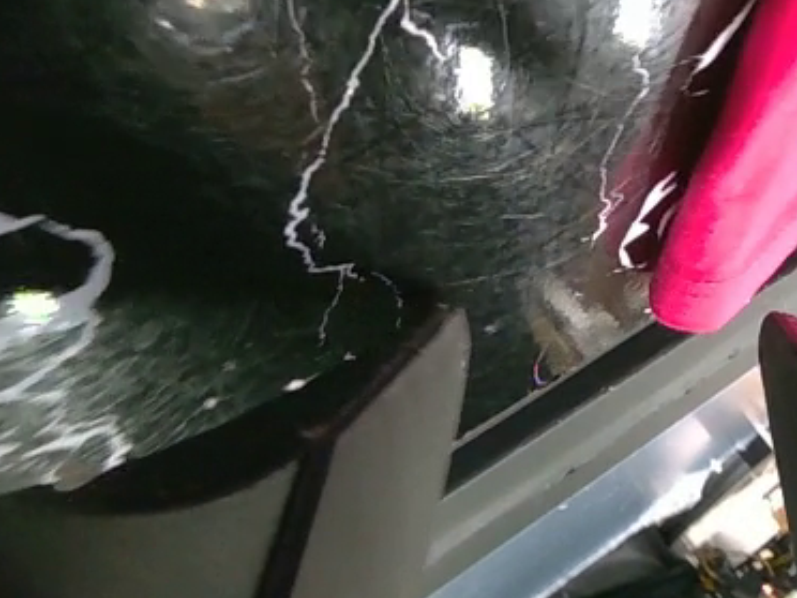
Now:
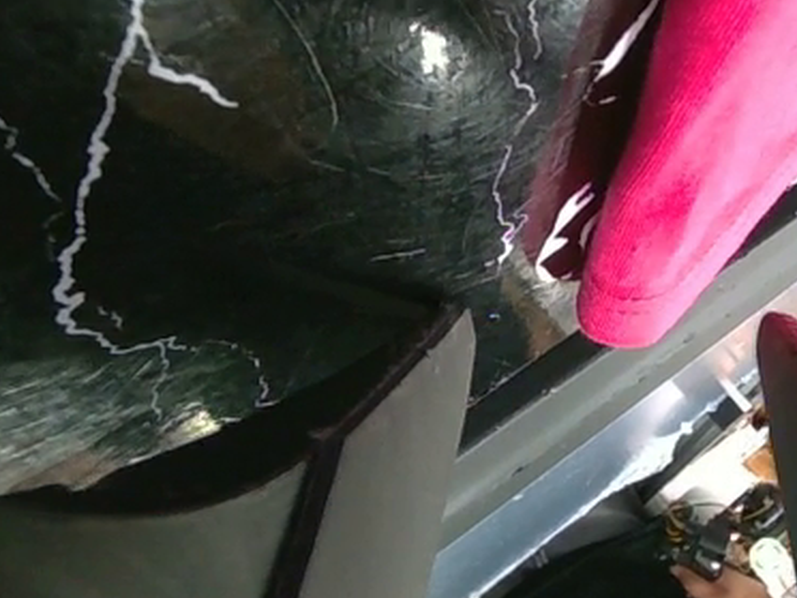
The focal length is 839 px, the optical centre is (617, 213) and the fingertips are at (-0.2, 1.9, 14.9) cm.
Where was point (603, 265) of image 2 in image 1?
[681, 248]
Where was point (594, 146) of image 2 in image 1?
[684, 136]
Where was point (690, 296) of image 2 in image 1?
[752, 288]
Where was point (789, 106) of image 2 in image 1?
out of view
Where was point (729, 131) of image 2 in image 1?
out of view
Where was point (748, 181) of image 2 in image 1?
out of view
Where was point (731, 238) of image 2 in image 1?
[791, 235]
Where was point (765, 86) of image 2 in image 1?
out of view
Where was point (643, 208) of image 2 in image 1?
[723, 192]
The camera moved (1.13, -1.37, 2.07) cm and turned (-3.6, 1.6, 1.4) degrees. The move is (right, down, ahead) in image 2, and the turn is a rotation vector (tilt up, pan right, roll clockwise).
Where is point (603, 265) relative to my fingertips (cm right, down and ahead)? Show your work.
Match in image 1: (681, 248)
Lens distortion: small
With the camera's turn undone = (681, 248) rotated by (3.6, -1.6, -1.4) degrees = (658, 194)
Shift in y = 194 - 265 = -71 px
Pixels from centre = 194 - 213 = -19 px
Depth = (focal length * move down - pixels from centre * move ahead) / shift = (839 * (-1.37) - (-19) * 2.07) / (-71) = (-1149.43 - (-39.33)) / (-71) = -1110.1 / (-71) = 15.6 cm
Right of the camera = (x - centre x) * depth / focal length = (603 - 617) * 15.6 / 839 = -0.3 cm
Down from the camera = (y - centre y) * depth / focal length = (265 - 213) * 15.6 / 839 = 1.0 cm
From the fingertips = (right, down, depth) - fingertips = (-0.3, 1.0, 15.6) - (-0.2, 1.9, 14.9) = (-0.1, -0.9, 0.7) cm
Between the fingers? maybe
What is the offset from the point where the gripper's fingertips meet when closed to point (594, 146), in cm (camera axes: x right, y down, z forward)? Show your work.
Match in image 1: (684, 136)
Lens distortion: small
With the camera's turn undone = (684, 136) rotated by (3.6, -1.6, -1.4) degrees = (658, 81)
Shift in y = 81 - 146 = -65 px
Pixels from centre = 81 - 213 = -132 px
Depth = (focal length * move down - pixels from centre * move ahead) / shift = (839 * (-1.37) - (-132) * 2.07) / (-65) = (-1149.43 - (-273.24)) / (-65) = -876.19 / (-65) = 13.5 cm
Right of the camera = (x - centre x) * depth / focal length = (594 - 617) * 13.5 / 839 = -0.4 cm
Down from the camera = (y - centre y) * depth / focal length = (146 - 213) * 13.5 / 839 = -1.1 cm
From the fingertips = (right, down, depth) - fingertips = (-0.4, -1.1, 13.5) - (-0.2, 1.9, 14.9) = (-0.2, -3.0, -1.4) cm
Between the fingers? no
